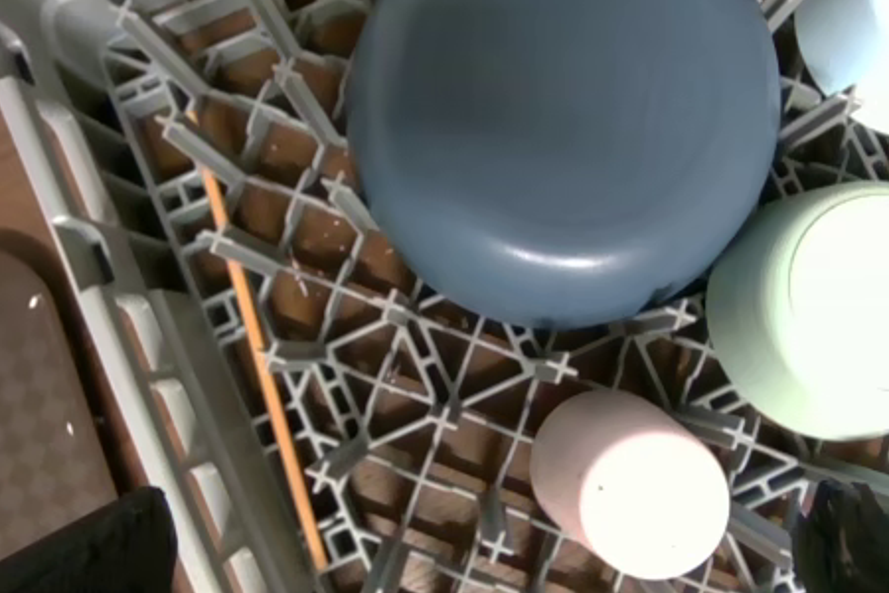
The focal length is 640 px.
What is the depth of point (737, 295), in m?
0.282
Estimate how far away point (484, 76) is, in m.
0.255
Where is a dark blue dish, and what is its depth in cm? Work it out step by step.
Pixel: (564, 131)
Edges: (350, 141), (775, 141)
Span in the image = 775 - 350 = 425 px
Actual span ≈ 17.9 cm
Depth = focal length * actual span / span in the image = 640 * 17.9 / 425 = 27.0 cm
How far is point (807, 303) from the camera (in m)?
0.256
